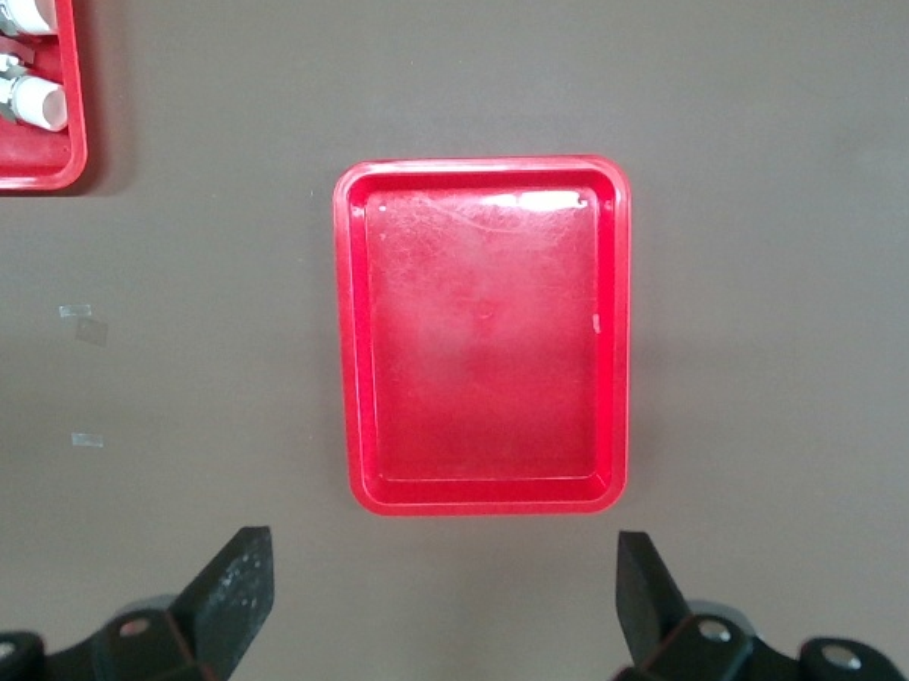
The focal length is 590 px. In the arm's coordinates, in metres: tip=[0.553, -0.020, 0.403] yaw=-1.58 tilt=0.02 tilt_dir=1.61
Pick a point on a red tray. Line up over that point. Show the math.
Red tray: pixel (483, 337)
Spot straight below the gripper: (484, 342)
Offset right in the image ~ -0.001 m
Offset up in the image ~ 0.004 m
Image right, in the arm's axes = (cos(yaw), sin(yaw)) = (cos(-1.58), sin(-1.58)) = (-0.009, -1.000)
Image up, in the arm's axes = (-sin(yaw), cos(yaw)) = (1.000, -0.009)
Move = offset right * image right + offset up * image up = -0.001 * (-0.009, -1.000) + 0.004 * (1.000, -0.009) = (0.004, 0.001) m
Target = tip + move = (0.553, -0.020) + (0.004, 0.001) = (0.557, -0.019) m
Length of the move = sqrt(0.004**2 + 0.001**2) = 0.004 m
Lined up to begin with (within 0.02 m)? 0.004 < 0.02, so yes
